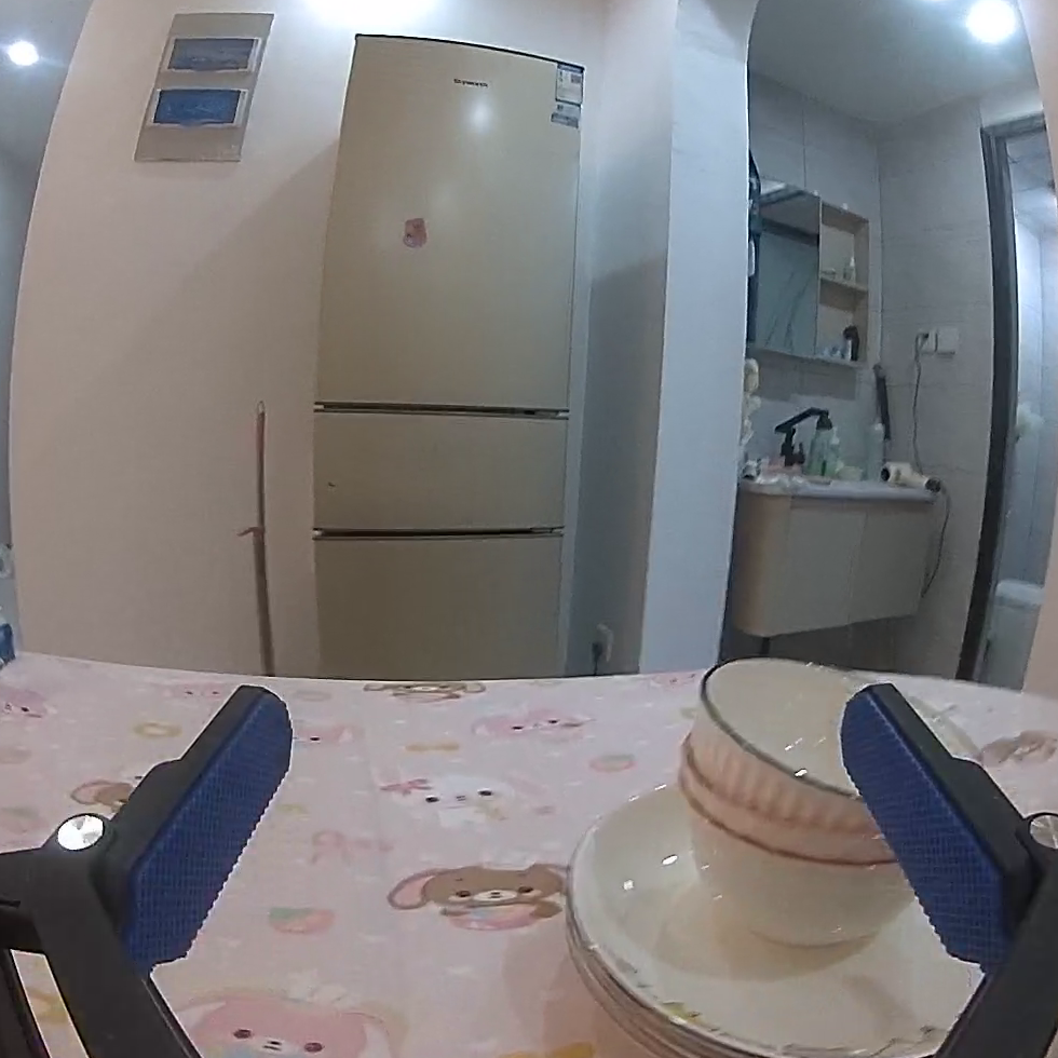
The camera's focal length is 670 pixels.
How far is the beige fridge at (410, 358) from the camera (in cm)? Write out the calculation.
True size ~ 51.1 cm
Opposite edges: (320, 355), (569, 364)
Apparent size = sqrt((569 - 320)**2 + (364 - 355)**2) = 249 px
Distance = focal length * true size / apparent size = 670 * 51.1 / 249 = 137.5 cm
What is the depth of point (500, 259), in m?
1.298
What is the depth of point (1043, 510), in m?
2.886
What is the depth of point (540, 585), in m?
1.407
